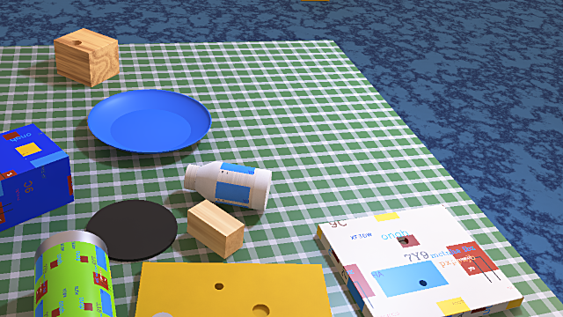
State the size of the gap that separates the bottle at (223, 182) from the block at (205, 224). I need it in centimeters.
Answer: 2.1
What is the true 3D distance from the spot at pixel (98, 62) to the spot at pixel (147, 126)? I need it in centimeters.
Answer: 15.4
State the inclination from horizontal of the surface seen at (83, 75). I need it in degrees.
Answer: 90
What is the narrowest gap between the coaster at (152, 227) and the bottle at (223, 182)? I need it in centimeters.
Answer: 3.2
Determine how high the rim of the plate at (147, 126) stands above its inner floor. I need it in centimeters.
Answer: 1.8
